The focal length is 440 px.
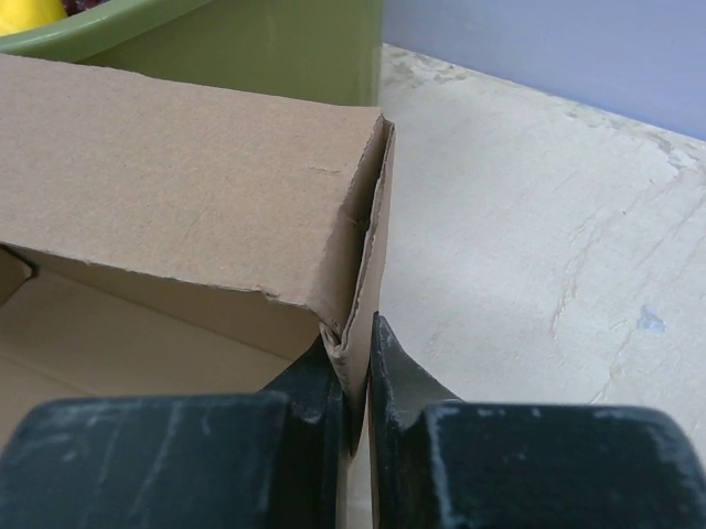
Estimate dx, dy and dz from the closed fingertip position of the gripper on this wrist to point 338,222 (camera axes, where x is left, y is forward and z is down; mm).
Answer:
(3, -64, -28)

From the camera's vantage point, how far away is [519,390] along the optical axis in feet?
0.806

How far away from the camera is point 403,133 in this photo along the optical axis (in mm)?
355

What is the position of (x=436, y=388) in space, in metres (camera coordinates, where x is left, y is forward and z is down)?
(-0.014, 0.084, 0.023)

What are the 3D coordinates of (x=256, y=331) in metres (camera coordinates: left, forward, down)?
(0.056, 0.233, 0.032)

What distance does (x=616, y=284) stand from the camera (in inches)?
10.88

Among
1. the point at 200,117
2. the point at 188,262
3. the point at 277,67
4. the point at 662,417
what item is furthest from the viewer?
the point at 277,67

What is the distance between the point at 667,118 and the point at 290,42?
0.305 metres

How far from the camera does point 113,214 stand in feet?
0.284

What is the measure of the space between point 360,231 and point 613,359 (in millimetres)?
223

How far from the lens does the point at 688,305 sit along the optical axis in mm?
267

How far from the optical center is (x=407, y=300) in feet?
0.912

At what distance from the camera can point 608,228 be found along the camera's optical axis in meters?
0.298

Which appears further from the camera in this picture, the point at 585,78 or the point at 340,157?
the point at 585,78

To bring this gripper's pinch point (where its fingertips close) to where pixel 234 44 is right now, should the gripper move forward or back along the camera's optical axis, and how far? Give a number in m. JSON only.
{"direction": "forward", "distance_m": 0.050}

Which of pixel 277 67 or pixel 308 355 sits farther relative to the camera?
pixel 277 67

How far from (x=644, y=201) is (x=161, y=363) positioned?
343mm

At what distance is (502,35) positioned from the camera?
36.3 centimetres

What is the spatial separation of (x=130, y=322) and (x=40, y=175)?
7.81 inches

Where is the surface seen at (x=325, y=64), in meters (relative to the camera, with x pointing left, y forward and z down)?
(0.021, 0.252, -0.121)

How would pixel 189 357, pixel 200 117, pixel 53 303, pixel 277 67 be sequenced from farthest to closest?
pixel 53 303 → pixel 189 357 → pixel 277 67 → pixel 200 117

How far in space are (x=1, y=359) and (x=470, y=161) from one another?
1.122 ft

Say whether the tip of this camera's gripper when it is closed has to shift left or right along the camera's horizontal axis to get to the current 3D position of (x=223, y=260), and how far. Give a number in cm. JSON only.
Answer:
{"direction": "left", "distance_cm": 2.4}

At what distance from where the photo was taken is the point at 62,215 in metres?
0.087

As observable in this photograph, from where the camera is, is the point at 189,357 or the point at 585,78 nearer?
the point at 189,357

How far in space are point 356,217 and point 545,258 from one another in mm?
231

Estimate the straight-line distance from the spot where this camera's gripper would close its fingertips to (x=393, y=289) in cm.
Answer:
13.5
